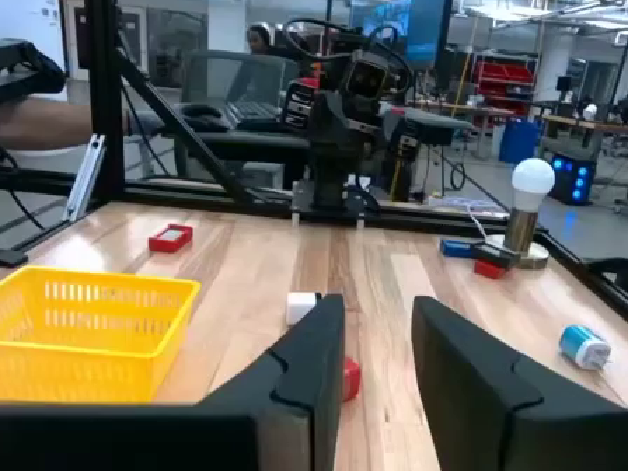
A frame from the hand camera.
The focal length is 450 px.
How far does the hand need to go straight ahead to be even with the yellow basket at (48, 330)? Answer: 24 cm
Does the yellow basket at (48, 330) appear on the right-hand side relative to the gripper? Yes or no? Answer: No
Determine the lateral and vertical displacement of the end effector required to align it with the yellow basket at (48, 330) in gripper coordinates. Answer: Left: 26 cm; down: 16 cm
